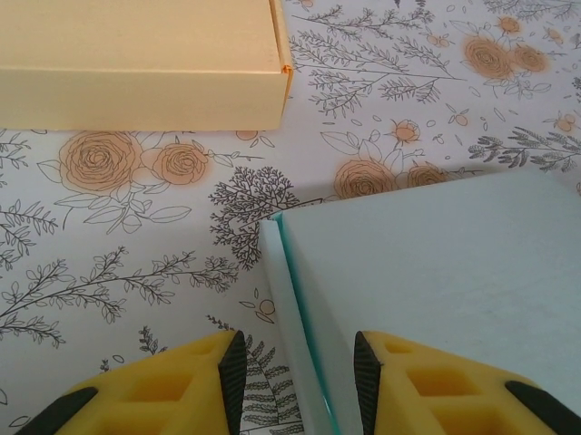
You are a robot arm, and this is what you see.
1. Is pixel column 357, row 78 in excess of 400 mm from the lens?
no
2. Depth reading at pixel column 14, row 224, in millimetres?
164
3. What is the distance between the camera and pixel column 514, row 356, in millimetres?
108
